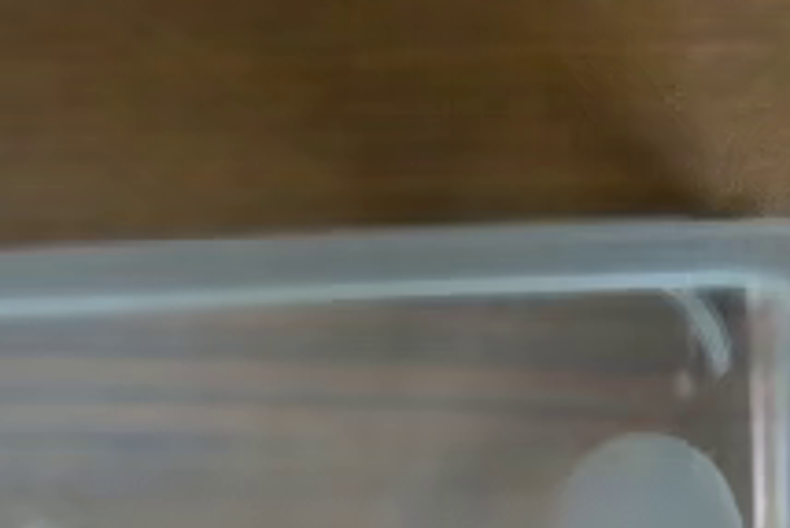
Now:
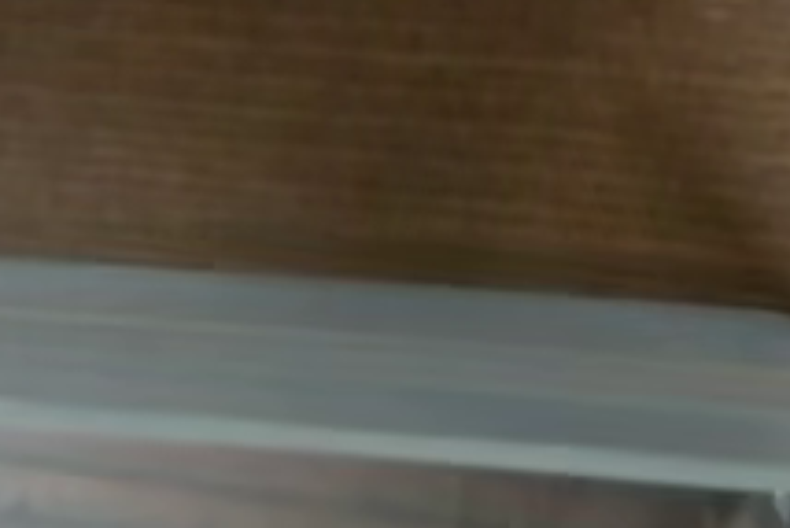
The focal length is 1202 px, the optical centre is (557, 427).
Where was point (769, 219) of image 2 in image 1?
[663, 149]
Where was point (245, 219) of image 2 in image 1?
[275, 193]
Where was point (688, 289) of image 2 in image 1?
[610, 208]
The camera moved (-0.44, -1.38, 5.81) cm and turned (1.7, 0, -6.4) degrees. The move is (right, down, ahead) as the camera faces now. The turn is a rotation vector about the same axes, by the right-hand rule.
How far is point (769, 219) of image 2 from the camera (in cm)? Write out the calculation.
In image 1: (663, 149)
Lens distortion: small
Corrected for the turn = (663, 149) rotated by (-1.7, 0, 6.4) degrees = (690, 200)
Disparity in x = 690 - 769 = -79 px
Pixels from centre = 690 - 557 = 133 px
Depth = (focal length * move right - pixels from centre * move ahead) / disparity = (1202 * (-0.44) - 133 * 5.81) / (-79) = (-528.88 - 772.73) / (-79) = -1301.61 / (-79) = 16.5 cm
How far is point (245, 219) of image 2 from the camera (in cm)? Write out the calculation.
In image 1: (275, 193)
Lens distortion: small
Corrected for the turn = (275, 193) rotated by (-1.7, 0, 6.4) degrees = (302, 200)
Disparity in x = 302 - 245 = 57 px
Pixels from centre = 302 - 557 = -255 px
Depth = (focal length * move right - pixels from centre * move ahead) / disparity = (1202 * (-0.44) - (-255) * 5.81) / 57 = (-528.88 - (-1481.55)) / 57 = 952.67 / 57 = 16.7 cm
